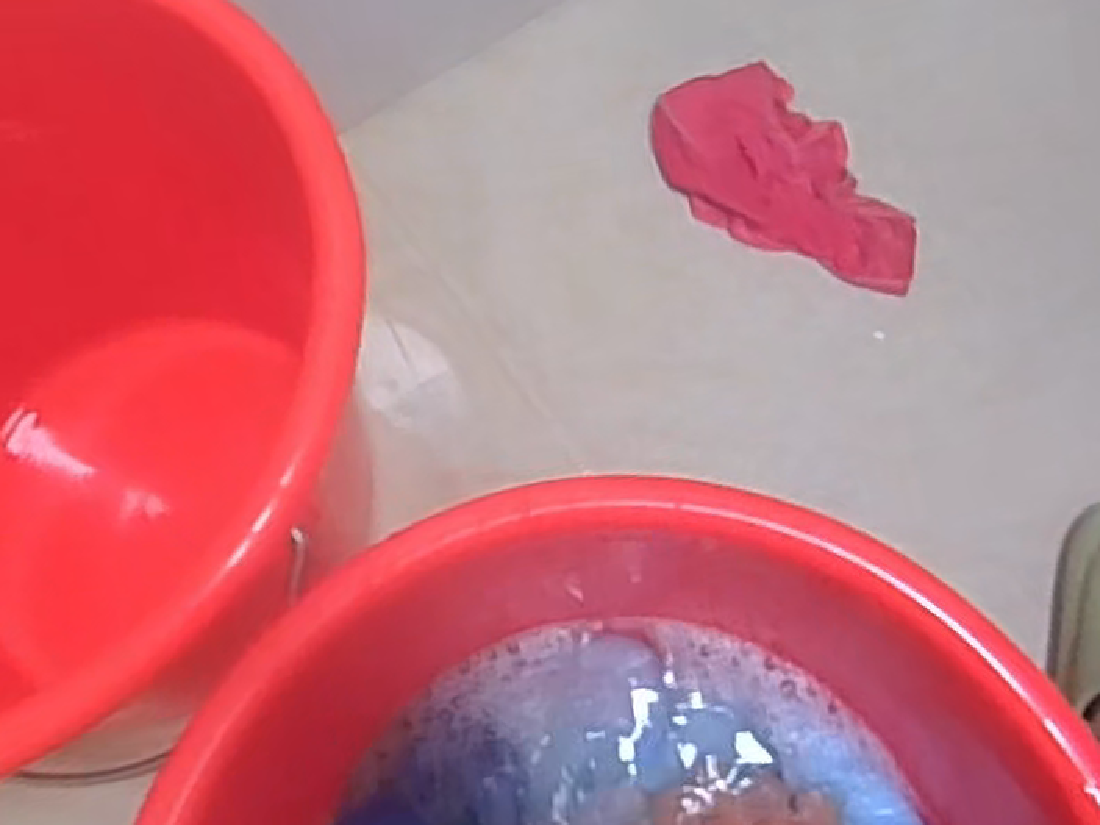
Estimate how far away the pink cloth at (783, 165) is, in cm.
83.7
